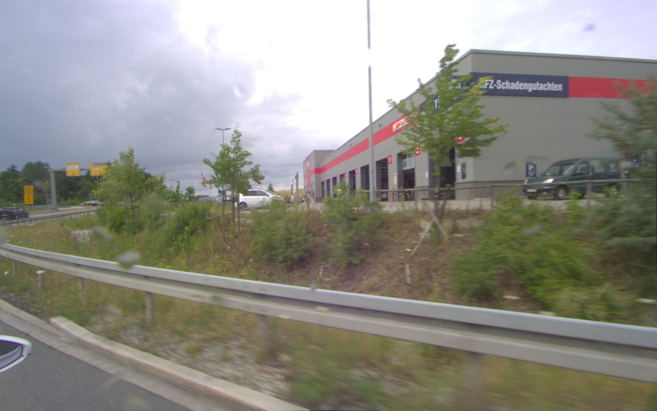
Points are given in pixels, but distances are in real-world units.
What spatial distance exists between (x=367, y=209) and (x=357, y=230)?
1.00 meters

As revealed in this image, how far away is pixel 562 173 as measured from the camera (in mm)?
15393

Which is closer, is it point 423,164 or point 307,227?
point 307,227

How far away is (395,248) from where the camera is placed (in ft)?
33.5

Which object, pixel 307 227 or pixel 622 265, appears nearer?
pixel 622 265

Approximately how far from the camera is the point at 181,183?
57596 millimetres

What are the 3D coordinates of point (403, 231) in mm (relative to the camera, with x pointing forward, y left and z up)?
(10788, -2413, -614)

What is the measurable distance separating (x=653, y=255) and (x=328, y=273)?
7.69 metres

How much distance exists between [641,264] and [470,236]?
3.63 m

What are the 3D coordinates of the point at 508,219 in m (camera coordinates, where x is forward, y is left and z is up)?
(8.48, -4.52, -0.17)

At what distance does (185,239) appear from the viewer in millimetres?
15879

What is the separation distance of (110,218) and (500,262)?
2390cm

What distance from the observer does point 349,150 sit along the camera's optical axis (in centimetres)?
3987

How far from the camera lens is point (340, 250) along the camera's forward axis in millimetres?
10718

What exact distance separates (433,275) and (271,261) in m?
5.90

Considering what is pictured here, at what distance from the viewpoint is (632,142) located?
6.27 m

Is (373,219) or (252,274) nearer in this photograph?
(373,219)

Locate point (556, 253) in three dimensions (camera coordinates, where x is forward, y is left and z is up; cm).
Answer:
(630, -426, -75)

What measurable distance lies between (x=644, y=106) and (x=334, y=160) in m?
42.8

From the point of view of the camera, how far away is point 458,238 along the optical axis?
30.9 ft

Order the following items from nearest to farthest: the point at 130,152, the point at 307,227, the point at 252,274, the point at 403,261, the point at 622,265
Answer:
the point at 622,265 → the point at 403,261 → the point at 252,274 → the point at 307,227 → the point at 130,152

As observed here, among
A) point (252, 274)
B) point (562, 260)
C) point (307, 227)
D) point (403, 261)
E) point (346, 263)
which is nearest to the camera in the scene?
point (562, 260)

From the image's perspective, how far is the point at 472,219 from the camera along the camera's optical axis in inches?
395
